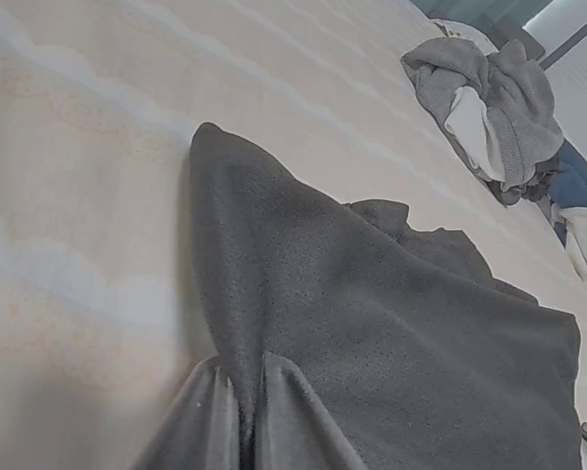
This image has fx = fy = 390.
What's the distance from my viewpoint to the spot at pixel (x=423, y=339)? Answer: Its depth is about 6.4 in.
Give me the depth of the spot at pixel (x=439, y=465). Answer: Approximately 5.6 in.
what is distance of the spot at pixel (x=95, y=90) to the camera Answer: About 5.0 in.
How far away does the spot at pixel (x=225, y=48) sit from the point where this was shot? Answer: It's 7.9 in away.
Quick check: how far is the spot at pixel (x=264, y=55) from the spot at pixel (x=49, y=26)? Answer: I'd say 5.3 in.
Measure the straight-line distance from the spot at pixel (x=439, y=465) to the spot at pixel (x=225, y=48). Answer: Roughly 8.9 in in a straight line.
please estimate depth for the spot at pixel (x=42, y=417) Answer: I'd estimate 3.0 in.
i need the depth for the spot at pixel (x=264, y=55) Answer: That's 8.9 in.
